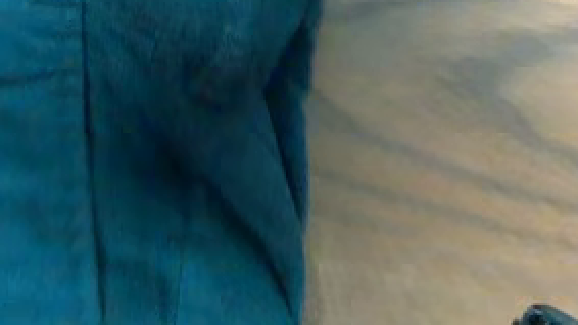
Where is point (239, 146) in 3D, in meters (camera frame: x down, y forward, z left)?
(-0.005, 0.199, 0.015)

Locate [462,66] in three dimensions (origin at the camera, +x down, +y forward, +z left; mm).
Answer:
(-38, 266, -68)

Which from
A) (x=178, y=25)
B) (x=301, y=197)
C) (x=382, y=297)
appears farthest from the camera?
(x=382, y=297)

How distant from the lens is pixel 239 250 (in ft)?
0.669

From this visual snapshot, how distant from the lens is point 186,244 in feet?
0.654

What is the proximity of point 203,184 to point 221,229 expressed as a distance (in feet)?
0.048

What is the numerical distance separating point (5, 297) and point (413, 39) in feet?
0.583

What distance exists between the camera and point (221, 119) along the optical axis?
19.7cm

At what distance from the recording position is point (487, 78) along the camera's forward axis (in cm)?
26.6

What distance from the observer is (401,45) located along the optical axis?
26.8 centimetres

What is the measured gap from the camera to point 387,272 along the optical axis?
0.249 m

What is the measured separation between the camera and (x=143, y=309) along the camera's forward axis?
7.65 inches

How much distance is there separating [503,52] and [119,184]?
0.529ft

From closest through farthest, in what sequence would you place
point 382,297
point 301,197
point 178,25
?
1. point 178,25
2. point 301,197
3. point 382,297

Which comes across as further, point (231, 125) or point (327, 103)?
point (327, 103)

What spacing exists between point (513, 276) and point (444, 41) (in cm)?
9.2

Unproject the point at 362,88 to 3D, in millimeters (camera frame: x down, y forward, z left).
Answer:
(-29, 264, -28)

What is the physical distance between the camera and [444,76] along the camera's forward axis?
0.870 feet

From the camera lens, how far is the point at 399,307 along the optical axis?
0.810 feet

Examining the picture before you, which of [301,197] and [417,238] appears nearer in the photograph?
[301,197]

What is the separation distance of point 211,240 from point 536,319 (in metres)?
0.120

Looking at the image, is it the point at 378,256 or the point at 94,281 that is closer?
the point at 94,281

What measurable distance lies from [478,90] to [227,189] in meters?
0.117
